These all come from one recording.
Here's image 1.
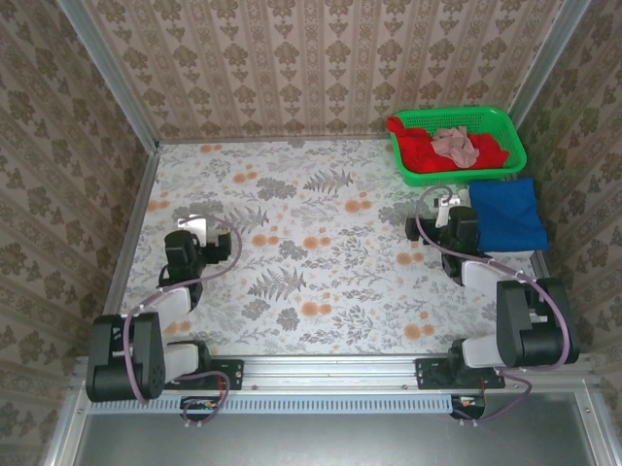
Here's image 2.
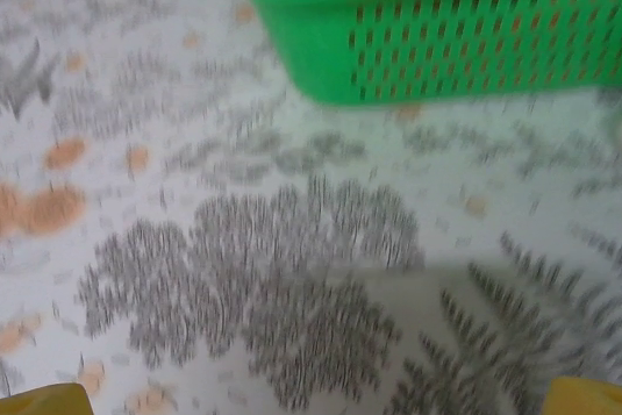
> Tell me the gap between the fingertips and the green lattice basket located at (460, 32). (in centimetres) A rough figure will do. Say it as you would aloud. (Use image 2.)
Sixteen centimetres
